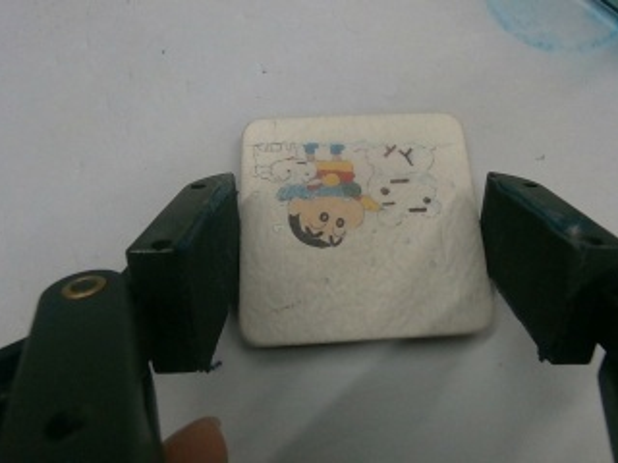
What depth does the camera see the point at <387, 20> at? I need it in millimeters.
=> Somewhere near 128 mm.
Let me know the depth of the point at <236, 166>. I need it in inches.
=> Its depth is about 4.2 in.
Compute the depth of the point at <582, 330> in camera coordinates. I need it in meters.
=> Close to 0.070 m.
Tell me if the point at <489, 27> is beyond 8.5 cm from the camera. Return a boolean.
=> true
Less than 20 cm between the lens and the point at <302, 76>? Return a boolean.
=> true
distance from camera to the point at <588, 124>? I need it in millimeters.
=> 113 mm or so.
